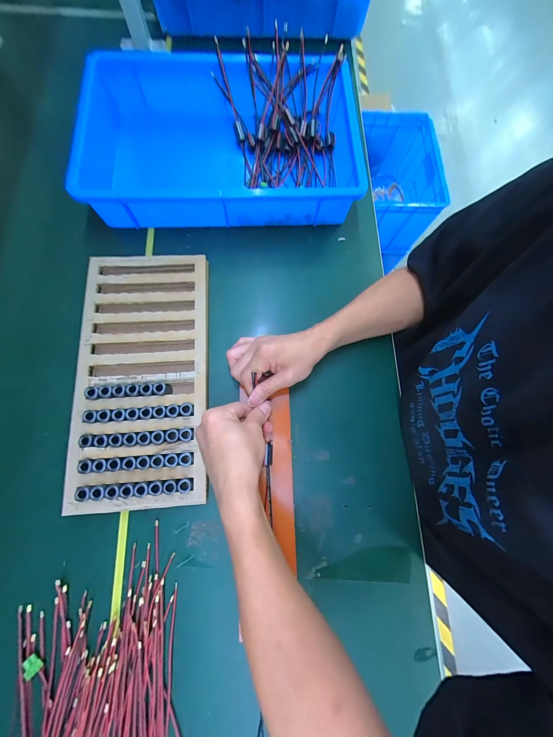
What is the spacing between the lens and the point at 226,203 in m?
0.38

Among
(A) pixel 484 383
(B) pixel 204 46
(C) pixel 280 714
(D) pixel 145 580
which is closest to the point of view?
(C) pixel 280 714

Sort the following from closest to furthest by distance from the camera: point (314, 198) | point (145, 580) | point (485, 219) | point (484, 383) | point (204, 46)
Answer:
point (484, 383)
point (485, 219)
point (145, 580)
point (314, 198)
point (204, 46)

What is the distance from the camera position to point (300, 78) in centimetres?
42.5

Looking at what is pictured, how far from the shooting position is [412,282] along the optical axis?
0.35 meters

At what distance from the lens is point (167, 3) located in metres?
0.44

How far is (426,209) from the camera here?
84.3 centimetres

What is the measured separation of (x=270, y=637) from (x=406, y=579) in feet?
0.79

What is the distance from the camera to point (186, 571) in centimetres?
33.1

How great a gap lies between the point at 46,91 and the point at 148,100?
26.2cm

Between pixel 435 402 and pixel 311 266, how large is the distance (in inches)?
12.00

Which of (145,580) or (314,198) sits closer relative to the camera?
(145,580)

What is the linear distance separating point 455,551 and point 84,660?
0.44m

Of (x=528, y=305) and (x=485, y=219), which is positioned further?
(x=485, y=219)

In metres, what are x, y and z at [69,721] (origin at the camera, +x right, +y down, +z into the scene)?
(-0.226, 0.385, 0.284)

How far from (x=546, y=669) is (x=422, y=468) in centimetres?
17.5

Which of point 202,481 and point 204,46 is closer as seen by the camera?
point 202,481

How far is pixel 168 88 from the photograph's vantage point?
1.424 feet

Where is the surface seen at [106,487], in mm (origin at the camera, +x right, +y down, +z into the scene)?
(-213, 149, 326)

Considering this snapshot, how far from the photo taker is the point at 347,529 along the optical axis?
0.35 m

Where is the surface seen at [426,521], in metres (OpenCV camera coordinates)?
(0.194, 0.198, 0.337)

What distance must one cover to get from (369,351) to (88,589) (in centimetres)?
49.0

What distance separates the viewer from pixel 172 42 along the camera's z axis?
1.646ft
